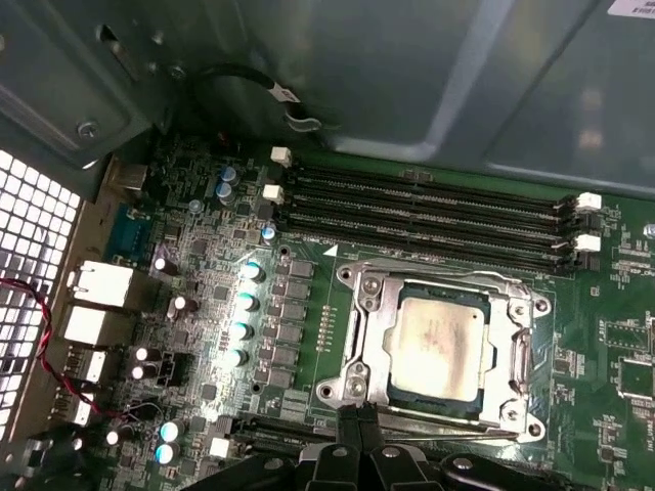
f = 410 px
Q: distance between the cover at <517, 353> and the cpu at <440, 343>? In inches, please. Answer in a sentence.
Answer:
It comes to 1.4 in.
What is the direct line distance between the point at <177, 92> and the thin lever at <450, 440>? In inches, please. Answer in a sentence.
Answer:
It comes to 7.7 in.
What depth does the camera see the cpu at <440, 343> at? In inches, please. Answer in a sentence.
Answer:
The camera is 7.2 in from the cpu at <440, 343>.
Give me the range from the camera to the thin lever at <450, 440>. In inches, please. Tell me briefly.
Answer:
Roughly 7.0 in from the viewpoint.
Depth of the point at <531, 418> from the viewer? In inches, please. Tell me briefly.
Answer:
Around 7.1 in.
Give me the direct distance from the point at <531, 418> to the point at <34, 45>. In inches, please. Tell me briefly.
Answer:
9.0 in or so.
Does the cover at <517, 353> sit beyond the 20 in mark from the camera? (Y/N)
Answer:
N
